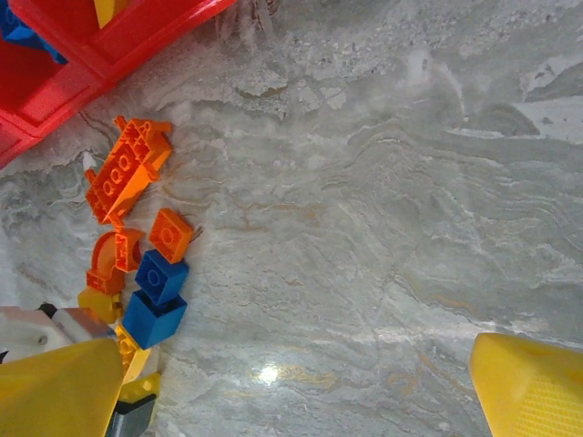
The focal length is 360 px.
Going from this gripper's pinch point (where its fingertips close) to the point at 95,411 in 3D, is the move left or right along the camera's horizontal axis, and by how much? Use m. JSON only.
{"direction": "left", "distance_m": 0.047}

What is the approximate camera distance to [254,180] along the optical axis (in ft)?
0.79

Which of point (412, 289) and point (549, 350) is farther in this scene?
point (412, 289)

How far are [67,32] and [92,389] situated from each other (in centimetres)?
23.3

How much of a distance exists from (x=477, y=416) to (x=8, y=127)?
1.353 ft

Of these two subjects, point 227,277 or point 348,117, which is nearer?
point 348,117

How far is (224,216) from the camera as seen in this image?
0.26 meters

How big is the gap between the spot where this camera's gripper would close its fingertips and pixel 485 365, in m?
0.05

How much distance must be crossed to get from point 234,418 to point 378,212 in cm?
21.0

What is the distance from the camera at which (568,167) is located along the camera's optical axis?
153mm

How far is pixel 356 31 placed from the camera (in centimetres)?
19.1

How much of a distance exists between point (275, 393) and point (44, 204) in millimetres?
328

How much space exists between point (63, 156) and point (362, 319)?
333 millimetres

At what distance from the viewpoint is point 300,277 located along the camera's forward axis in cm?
23.3

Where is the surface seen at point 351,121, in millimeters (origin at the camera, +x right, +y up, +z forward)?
(33, 55, 200)

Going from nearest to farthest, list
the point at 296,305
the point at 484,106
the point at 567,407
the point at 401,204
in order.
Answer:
1. the point at 567,407
2. the point at 484,106
3. the point at 401,204
4. the point at 296,305

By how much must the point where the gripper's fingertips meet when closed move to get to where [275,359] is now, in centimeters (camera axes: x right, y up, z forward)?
(-1.3, -6.6, 16.2)

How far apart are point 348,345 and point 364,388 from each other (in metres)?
0.03

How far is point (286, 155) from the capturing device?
0.22m

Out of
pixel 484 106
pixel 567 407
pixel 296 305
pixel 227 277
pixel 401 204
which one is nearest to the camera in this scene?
pixel 567 407

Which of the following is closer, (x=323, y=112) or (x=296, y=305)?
(x=323, y=112)

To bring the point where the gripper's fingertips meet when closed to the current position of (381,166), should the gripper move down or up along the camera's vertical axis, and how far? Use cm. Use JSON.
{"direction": "up", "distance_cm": 6.4}

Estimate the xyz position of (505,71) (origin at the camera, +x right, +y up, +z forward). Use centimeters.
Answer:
(9.6, 6.7, 15.9)

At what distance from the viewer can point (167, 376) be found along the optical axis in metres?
0.32

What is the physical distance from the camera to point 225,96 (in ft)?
0.79

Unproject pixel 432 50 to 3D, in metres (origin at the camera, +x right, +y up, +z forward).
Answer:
(0.068, 0.083, 0.173)

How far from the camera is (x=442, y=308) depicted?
7.48 inches
